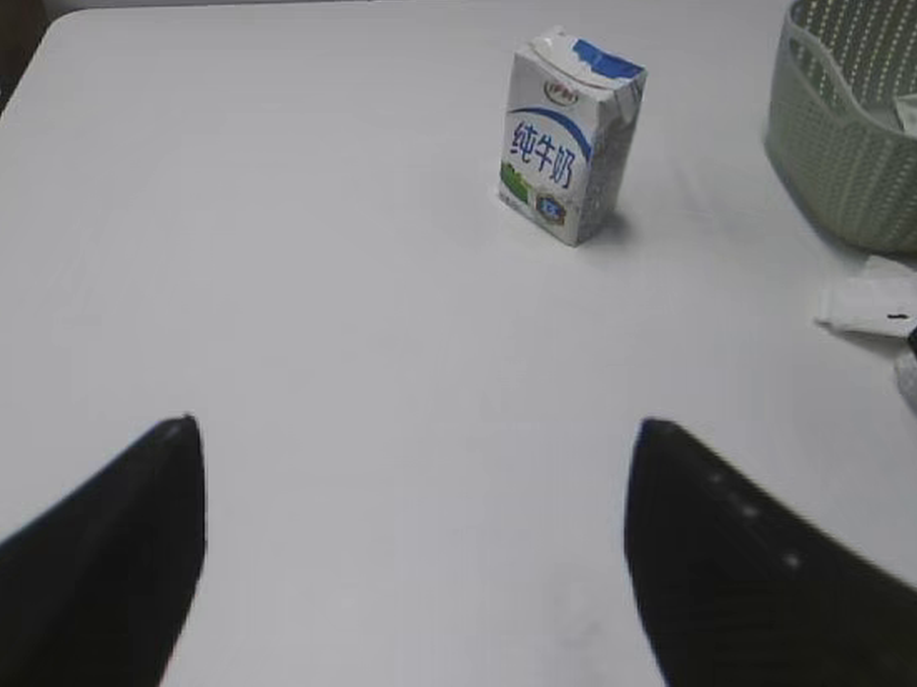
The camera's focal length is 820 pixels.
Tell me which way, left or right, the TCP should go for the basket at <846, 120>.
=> right
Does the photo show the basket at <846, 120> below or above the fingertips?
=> above
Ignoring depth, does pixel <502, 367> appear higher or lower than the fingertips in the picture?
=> higher
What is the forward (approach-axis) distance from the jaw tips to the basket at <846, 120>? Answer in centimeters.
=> 34.4
